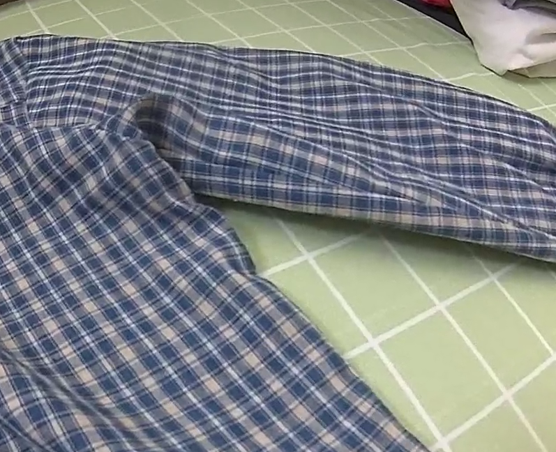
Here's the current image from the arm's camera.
How far is the spot at pixel (28,353) from me, looking through this camera? Round it. Answer: 16 cm
Tell me: the spot at pixel (153,61) or the spot at pixel (188,187), which is nearer the camera? Answer: the spot at pixel (188,187)
The green gridded counter at (531,353) is how far from the camera? Round it. Answer: 20 cm
